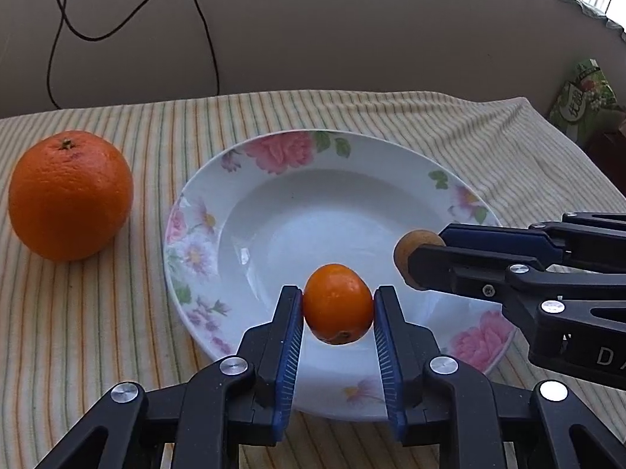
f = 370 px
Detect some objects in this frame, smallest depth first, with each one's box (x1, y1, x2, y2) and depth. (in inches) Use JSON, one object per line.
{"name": "large orange fruit", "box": [303, 264, 374, 345], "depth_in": 4.4}
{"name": "large orange fruit", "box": [8, 131, 133, 261], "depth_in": 5.3}
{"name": "white floral plate", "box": [164, 130, 515, 421], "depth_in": 7.9}
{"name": "green plastic bag", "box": [548, 59, 625, 148], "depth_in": 25.9}

